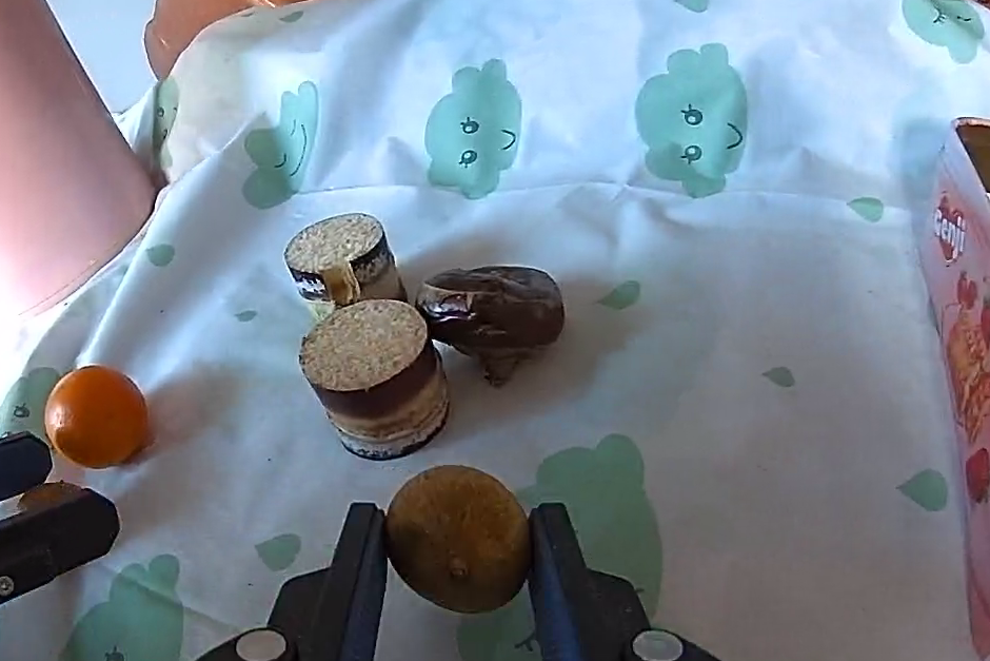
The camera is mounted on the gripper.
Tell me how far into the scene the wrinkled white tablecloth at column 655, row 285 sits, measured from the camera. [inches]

7 inches.

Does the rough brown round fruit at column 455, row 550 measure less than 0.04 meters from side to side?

Yep.

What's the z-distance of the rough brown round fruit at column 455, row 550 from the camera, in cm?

11 centimeters.

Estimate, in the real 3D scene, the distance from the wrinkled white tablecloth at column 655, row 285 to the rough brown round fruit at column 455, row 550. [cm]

11 centimeters.

